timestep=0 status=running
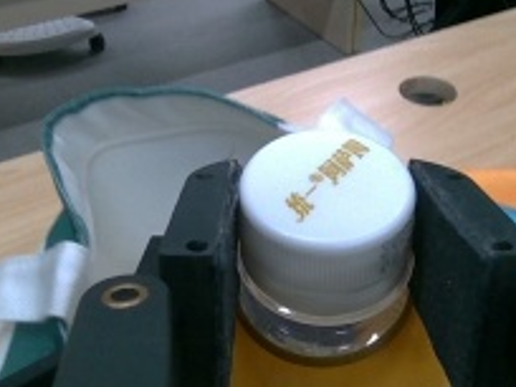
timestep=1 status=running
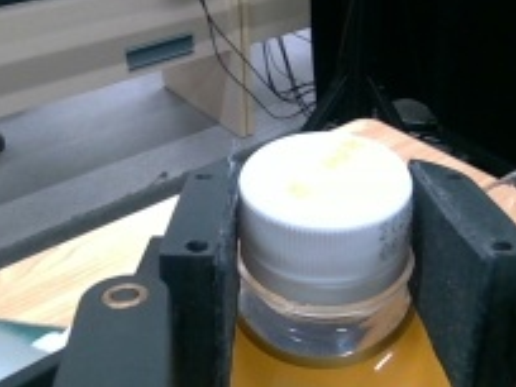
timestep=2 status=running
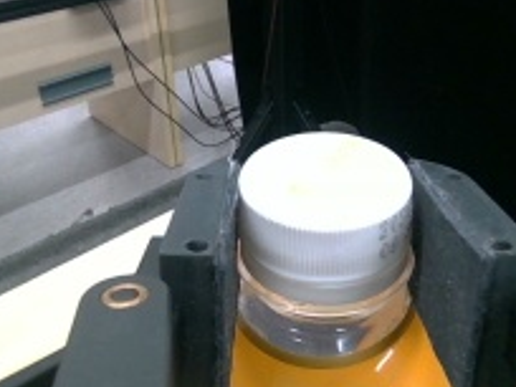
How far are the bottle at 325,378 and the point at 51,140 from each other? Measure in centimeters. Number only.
213.5
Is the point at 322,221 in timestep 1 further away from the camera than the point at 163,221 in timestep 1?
No
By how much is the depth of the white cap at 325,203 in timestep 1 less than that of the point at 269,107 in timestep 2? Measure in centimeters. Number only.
149.5
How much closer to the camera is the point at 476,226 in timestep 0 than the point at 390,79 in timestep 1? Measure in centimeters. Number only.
160.4
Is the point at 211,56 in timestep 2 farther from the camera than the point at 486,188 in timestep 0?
Yes
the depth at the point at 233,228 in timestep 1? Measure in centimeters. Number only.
8.5
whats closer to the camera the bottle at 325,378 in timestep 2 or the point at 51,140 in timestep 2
bottle at 325,378 in timestep 2
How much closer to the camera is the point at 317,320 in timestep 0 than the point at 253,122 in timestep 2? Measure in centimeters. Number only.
152.4
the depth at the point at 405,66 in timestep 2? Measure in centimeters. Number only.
147.2
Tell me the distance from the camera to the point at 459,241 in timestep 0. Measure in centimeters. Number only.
7.5
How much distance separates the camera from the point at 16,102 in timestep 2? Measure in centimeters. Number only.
144.2
